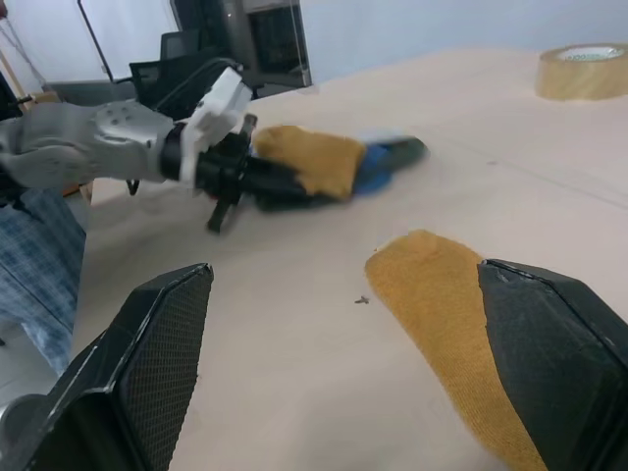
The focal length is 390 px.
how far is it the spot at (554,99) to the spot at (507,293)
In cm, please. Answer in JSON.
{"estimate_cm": 50}
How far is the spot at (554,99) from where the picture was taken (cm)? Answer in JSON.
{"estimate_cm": 47}
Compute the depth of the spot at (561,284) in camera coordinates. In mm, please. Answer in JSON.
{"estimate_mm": 74}
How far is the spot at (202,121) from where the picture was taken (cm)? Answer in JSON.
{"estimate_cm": 30}
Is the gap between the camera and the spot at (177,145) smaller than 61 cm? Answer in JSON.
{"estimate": true}
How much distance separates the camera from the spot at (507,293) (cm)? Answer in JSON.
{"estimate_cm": 8}
